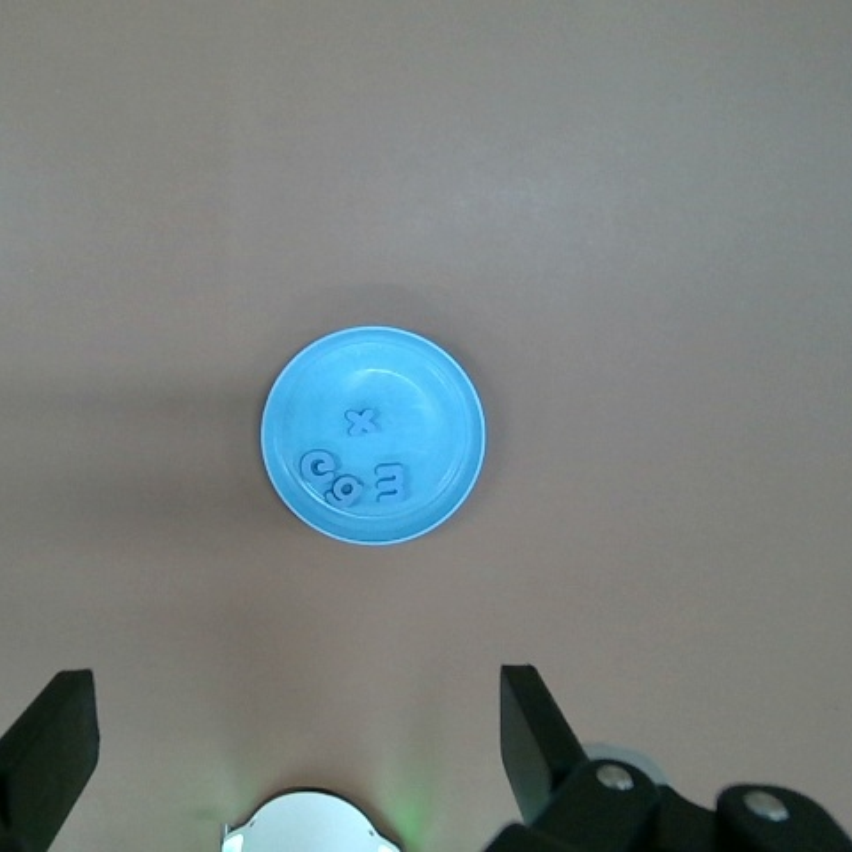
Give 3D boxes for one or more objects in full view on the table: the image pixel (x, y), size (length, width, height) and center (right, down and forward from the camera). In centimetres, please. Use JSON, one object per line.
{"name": "blue plastic plate", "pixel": [371, 435], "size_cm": [19.2, 19.1, 1.9], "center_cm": [-4.7, 1.0, 61.9]}

